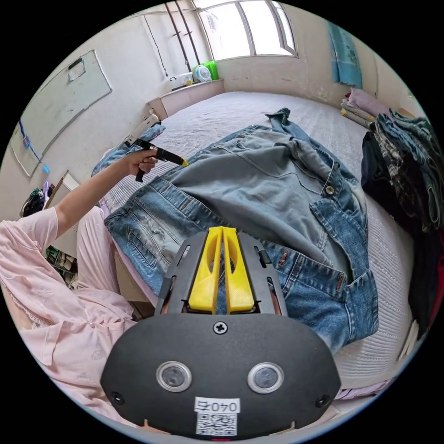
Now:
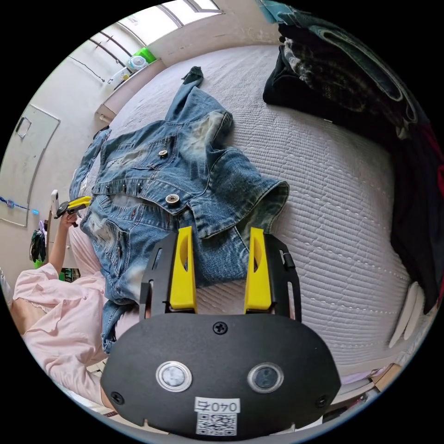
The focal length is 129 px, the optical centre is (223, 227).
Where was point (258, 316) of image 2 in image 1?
on the gripper
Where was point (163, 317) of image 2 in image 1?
on the gripper
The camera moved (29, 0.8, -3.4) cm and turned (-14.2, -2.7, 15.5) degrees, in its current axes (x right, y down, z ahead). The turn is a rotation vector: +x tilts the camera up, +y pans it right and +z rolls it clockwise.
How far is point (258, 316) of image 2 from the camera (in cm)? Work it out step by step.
Match in image 1: it moves with the camera, so can't triangulate
Depth by eye ≈ 4.8 cm
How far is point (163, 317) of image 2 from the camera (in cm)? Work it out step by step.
Match in image 1: it moves with the camera, so can't triangulate
Depth by eye ≈ 4.6 cm
